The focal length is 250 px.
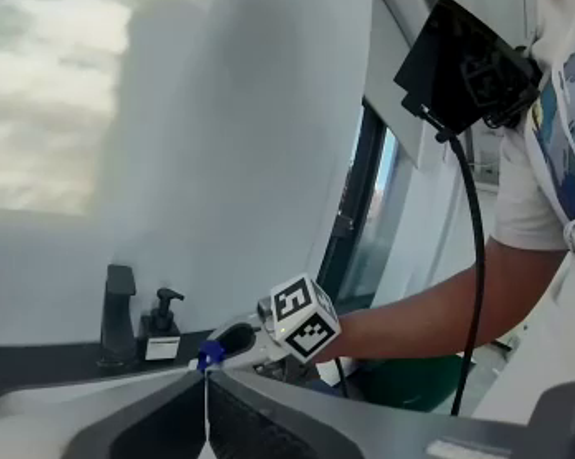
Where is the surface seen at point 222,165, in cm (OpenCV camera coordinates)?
(-13.0, -13.5, 50.1)

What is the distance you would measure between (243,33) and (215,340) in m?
0.61

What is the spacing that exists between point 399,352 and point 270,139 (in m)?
0.49

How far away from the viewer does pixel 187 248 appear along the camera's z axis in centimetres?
48.2

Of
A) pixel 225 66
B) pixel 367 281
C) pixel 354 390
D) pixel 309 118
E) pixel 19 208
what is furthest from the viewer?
pixel 367 281

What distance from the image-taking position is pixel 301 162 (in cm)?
67.8

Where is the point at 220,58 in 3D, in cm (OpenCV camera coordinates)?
(-11.3, -34.8, 44.4)

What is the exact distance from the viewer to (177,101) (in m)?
0.40

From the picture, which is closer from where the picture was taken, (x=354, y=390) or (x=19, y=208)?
(x=19, y=208)

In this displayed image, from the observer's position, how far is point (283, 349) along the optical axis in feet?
1.00

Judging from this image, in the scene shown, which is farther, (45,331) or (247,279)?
(247,279)

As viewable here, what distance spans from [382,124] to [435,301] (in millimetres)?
1387

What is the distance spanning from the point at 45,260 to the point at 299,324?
1.333 feet

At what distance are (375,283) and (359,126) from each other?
1324mm

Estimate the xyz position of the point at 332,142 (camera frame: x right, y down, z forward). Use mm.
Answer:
(142, -258, 763)

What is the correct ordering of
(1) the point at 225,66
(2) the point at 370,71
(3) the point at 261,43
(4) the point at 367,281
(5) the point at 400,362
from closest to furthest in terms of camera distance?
1. (1) the point at 225,66
2. (3) the point at 261,43
3. (2) the point at 370,71
4. (5) the point at 400,362
5. (4) the point at 367,281

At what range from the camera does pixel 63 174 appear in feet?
0.92

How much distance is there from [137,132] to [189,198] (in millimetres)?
159

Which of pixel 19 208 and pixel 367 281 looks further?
pixel 367 281

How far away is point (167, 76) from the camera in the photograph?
0.38m

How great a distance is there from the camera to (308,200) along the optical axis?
73.5 centimetres

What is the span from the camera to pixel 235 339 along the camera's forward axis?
1.159 ft

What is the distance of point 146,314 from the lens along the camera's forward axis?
43.8cm
